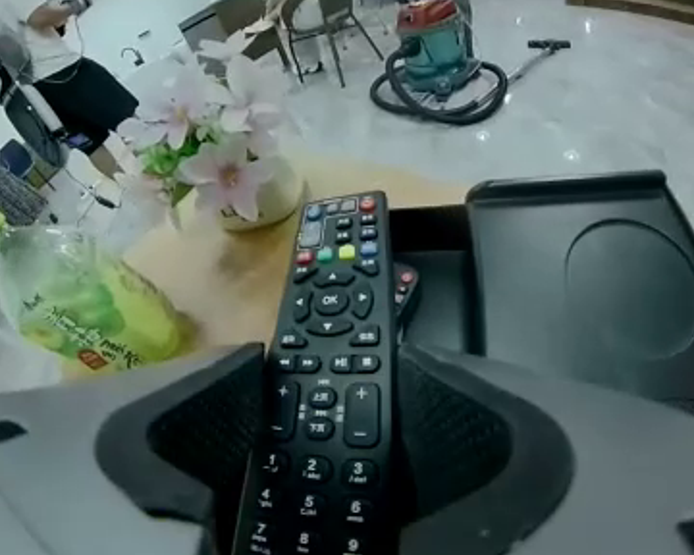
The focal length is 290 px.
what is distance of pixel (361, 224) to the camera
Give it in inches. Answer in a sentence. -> The depth of pixel (361, 224) is 4.9 in.
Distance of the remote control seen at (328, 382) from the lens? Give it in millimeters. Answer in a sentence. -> The distance between the lens and the remote control seen at (328, 382) is 105 mm.
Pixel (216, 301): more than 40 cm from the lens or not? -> No
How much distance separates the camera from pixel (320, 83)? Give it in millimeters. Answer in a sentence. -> The camera is separated from pixel (320, 83) by 1634 mm.
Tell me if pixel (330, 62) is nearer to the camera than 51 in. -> No
